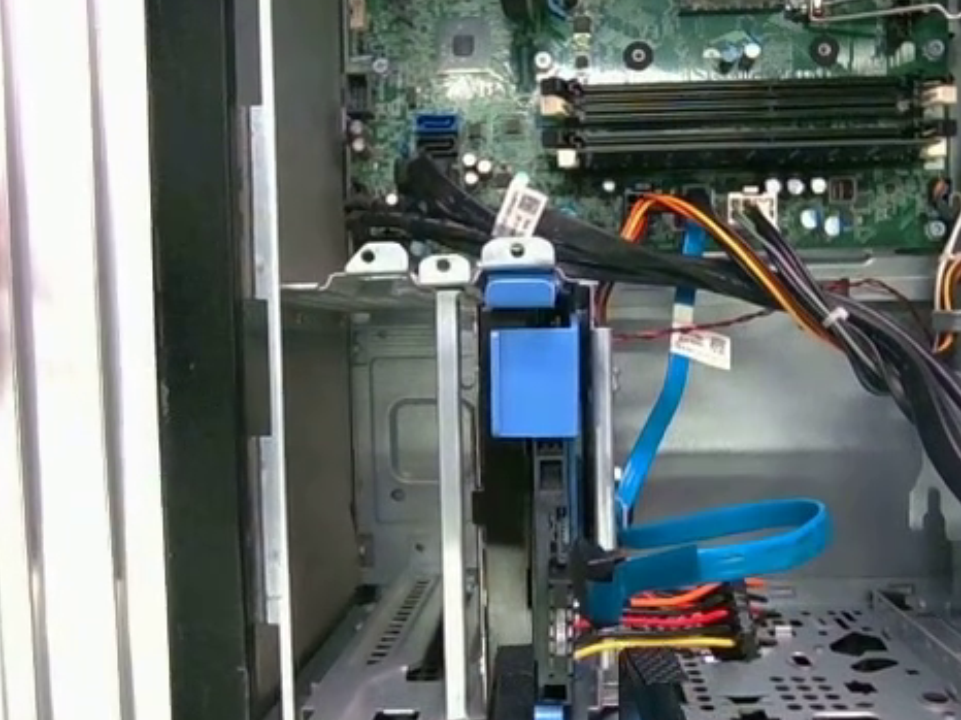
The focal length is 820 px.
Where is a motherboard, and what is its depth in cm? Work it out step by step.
Position in the image: (594, 34)
Edges: (349, 57), (949, 57)
Size in pixels = 949 − 349 = 600 px
True size ≈ 24.4 cm
Distance from the camera = focal length × true size / size in pixels = 820 × 24.4 / 600 = 33.3 cm
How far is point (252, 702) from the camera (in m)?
0.189
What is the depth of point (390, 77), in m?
0.337
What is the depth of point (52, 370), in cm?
36.8
